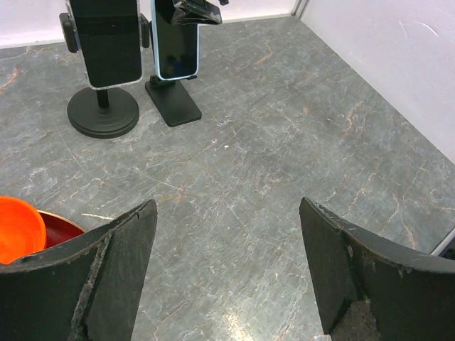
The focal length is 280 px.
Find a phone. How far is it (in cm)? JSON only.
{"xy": [106, 24], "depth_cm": 31.2}
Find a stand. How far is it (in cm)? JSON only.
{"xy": [175, 106], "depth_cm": 51.9}
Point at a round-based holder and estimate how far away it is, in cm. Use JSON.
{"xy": [97, 116], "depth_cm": 45.0}
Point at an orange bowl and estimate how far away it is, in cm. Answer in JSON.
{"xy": [23, 229], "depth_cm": 32.3}
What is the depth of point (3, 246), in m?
0.32
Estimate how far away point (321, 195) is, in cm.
50.3
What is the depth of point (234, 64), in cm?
64.7
